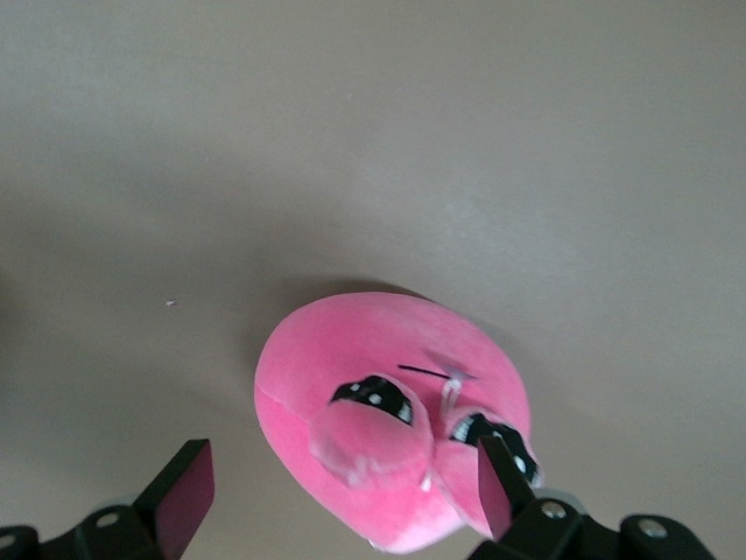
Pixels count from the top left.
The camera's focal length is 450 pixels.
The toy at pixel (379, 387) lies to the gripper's right.
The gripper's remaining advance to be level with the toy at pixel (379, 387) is 46 mm.
